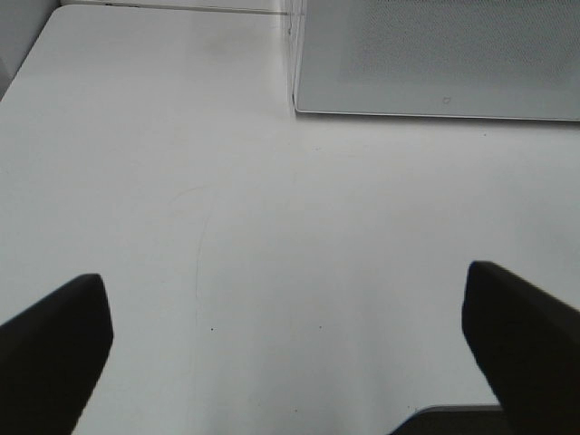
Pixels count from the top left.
For the point at 285,106 versus the point at 408,43, closer to the camera is the point at 408,43.
When the point at 297,403 and the point at 365,265 are compared by camera distance, the farther is the point at 365,265.
In the depth comparison of the point at 19,140 and the point at 166,279, the closer one is the point at 166,279.
Along the camera's viewing axis, the point at 391,131 is 21.5 in out.
